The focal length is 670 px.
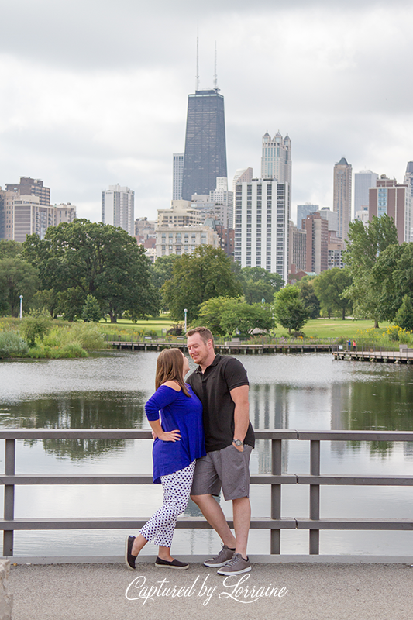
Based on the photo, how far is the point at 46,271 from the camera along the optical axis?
79.8m

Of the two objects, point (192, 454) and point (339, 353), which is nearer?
point (192, 454)

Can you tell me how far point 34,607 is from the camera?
423cm

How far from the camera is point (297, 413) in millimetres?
23703

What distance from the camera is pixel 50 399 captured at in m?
25.9

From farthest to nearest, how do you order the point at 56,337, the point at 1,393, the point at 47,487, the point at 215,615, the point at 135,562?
the point at 56,337 → the point at 1,393 → the point at 47,487 → the point at 135,562 → the point at 215,615

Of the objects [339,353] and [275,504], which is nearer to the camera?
[275,504]

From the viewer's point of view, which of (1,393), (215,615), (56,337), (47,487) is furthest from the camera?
(56,337)

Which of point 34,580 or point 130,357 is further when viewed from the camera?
point 130,357

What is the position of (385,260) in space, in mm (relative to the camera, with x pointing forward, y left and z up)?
(66812, -17943, 4932)

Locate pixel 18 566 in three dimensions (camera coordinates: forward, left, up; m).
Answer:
(4.93, 1.39, -1.90)

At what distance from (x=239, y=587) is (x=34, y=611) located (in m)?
1.38

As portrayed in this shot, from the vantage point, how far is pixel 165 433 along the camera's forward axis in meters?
4.98

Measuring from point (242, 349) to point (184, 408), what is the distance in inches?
2342

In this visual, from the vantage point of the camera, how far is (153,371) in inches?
1606

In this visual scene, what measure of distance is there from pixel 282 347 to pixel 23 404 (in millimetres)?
45301

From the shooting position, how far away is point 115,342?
215ft

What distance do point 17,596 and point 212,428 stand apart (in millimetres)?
1767

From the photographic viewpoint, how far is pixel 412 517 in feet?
33.5

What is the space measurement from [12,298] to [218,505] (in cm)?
7245

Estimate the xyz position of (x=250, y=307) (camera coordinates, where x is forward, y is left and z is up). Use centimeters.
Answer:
(7112, -471, 29)

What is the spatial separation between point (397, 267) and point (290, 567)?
63.3 m

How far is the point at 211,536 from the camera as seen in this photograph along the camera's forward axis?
9477mm
